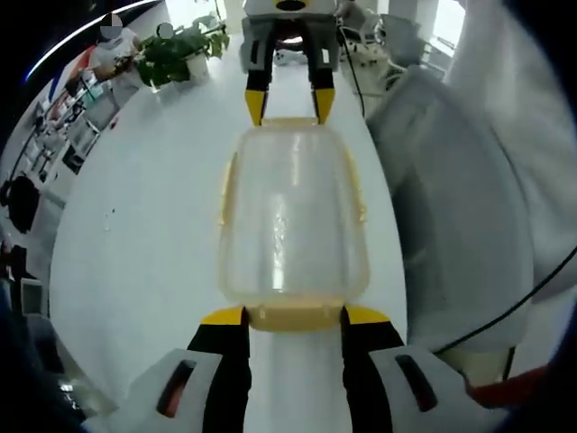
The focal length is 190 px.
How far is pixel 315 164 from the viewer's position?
22.4 cm

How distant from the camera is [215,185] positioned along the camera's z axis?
0.306 metres

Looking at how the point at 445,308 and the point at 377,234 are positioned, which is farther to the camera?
the point at 377,234

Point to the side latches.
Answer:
(224, 194)

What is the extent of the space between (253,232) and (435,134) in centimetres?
29.5

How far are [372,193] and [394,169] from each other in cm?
8.2

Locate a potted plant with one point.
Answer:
(177, 50)

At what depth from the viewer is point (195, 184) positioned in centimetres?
31.2

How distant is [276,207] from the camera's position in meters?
0.210

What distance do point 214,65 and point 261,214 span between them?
0.862m

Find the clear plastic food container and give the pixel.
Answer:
(292, 212)

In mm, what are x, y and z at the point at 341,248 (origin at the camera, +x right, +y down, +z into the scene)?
(50, 33, 195)

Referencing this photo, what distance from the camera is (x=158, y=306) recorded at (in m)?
0.222

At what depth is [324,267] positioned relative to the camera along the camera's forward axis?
18.8 cm

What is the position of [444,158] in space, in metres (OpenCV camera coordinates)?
(0.217, -0.084, 0.201)

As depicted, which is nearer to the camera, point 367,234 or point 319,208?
point 319,208

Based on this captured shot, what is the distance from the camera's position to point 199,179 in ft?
1.034

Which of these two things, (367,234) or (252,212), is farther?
(367,234)

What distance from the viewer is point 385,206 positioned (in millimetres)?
271

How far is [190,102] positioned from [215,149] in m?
0.301
